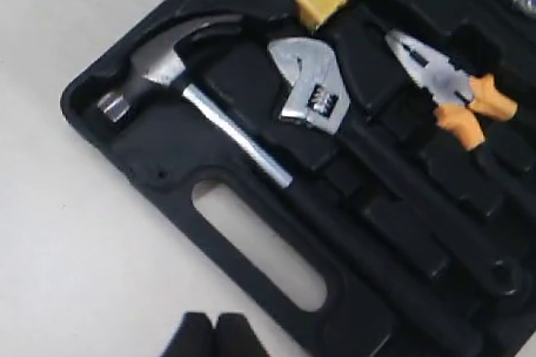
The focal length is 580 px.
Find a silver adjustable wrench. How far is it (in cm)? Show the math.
Position in the image: (312, 82)
Opposite edges: (271, 43), (488, 293)
Size in the image = sqrt((488 - 271)^2 + (293 - 43)^2) = 331 px
Physical size: about 18.6 cm
Distance from the camera = focal length * physical size / size in the image = 580 * 18.6 / 331 = 32.6 cm
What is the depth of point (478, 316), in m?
0.32
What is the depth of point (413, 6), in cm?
34.3
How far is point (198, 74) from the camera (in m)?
0.34
